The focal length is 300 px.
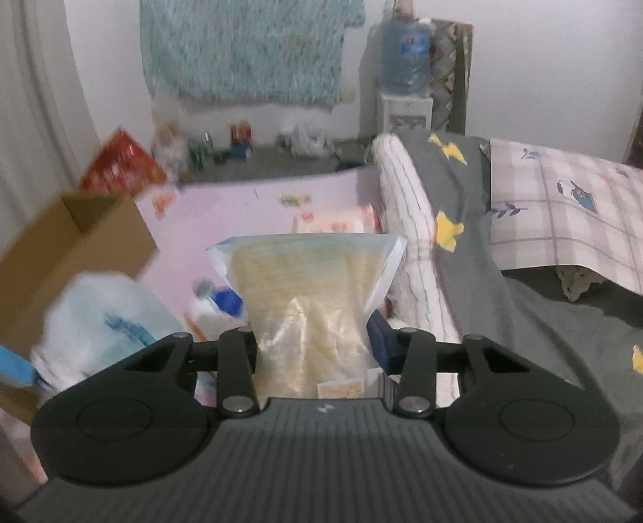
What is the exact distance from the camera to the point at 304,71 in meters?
1.556

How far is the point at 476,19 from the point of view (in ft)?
3.851

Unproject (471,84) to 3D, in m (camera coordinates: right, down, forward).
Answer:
(0.852, -1.003, 1.456)

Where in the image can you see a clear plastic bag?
[310, 298]

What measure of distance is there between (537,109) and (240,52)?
192.1 centimetres

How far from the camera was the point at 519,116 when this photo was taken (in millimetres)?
1545

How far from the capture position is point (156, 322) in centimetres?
28.8

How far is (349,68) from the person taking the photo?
1539 millimetres

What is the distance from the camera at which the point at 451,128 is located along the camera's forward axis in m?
1.576

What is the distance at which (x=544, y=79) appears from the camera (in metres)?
1.328

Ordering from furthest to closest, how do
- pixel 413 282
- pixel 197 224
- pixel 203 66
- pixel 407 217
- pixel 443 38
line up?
1. pixel 203 66
2. pixel 443 38
3. pixel 197 224
4. pixel 407 217
5. pixel 413 282

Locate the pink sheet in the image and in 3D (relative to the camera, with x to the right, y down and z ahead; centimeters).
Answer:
(241,213), at (-16.5, -7.4, 55.8)

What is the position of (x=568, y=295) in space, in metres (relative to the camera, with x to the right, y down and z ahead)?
(0.321, 0.057, 0.307)

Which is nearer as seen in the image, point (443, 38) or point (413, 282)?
point (413, 282)

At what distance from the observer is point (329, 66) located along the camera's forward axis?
153.4cm

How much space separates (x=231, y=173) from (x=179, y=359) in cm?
170.6

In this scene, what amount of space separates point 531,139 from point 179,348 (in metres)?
2.279

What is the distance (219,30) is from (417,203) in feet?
5.738

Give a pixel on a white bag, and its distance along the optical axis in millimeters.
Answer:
(101, 322), 255 millimeters

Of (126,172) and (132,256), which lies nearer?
(132,256)
